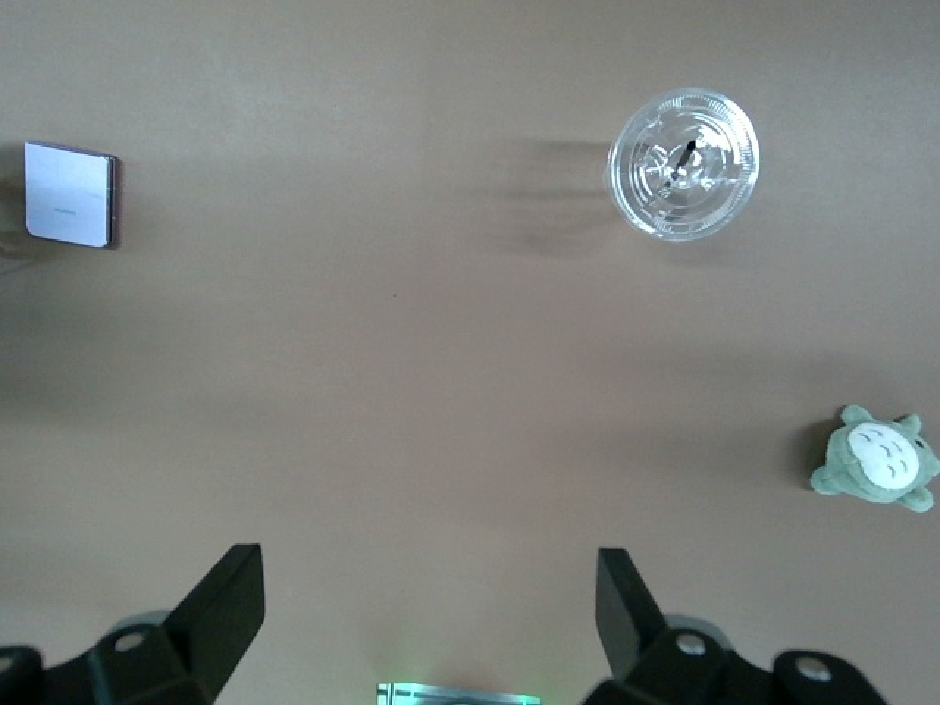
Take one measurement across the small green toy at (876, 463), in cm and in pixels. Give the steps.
True size ≈ 7.5 cm
Edge pixels: (870, 501), (885, 421)
Apparent size = sqrt((885 - 870)^2 + (501 - 421)^2) = 81 px
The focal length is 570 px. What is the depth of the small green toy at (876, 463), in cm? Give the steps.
Depth = focal length * true size / apparent size = 570 * 7.5 / 81 = 52.8 cm
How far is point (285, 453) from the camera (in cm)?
60.0
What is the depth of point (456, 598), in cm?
63.8
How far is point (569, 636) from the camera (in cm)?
64.5
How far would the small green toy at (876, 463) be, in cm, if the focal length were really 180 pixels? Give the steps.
Depth = focal length * true size / apparent size = 180 * 7.5 / 81 = 16.7 cm
